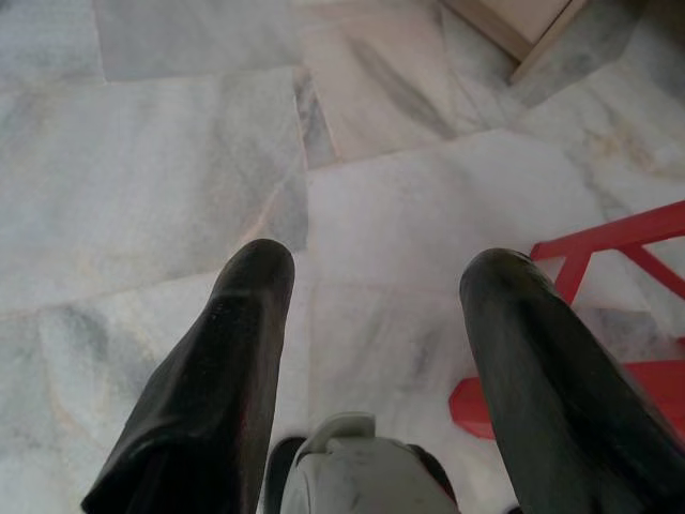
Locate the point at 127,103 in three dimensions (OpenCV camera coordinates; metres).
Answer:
(-0.335, -0.234, 0.674)

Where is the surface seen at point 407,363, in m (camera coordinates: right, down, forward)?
(0.092, 0.158, 0.630)

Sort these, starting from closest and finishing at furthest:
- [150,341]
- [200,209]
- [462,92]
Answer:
[150,341] < [200,209] < [462,92]

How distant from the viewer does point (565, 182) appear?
809mm

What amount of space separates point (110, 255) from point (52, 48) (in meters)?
0.355

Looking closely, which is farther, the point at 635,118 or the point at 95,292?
the point at 635,118

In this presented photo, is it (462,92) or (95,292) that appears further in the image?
(462,92)

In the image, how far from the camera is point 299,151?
0.702 m

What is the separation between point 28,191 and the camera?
23.88 inches

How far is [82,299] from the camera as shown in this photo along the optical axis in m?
0.578

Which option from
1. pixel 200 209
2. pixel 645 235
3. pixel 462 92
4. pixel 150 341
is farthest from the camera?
pixel 462 92

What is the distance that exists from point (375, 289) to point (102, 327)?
0.377 meters

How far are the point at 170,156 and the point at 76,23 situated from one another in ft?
0.919

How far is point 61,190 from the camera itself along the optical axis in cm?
61.6

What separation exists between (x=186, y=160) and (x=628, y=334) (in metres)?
0.774

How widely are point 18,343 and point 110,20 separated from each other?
1.710 ft

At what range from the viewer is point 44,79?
65.9 centimetres

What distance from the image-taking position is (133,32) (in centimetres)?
71.2

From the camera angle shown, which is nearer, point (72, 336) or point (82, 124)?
point (72, 336)

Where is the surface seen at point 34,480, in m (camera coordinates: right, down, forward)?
(-0.363, 0.267, 0.511)

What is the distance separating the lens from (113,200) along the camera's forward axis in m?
0.625

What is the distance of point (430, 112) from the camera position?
30.86 inches

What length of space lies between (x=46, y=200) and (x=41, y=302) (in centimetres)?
14.6
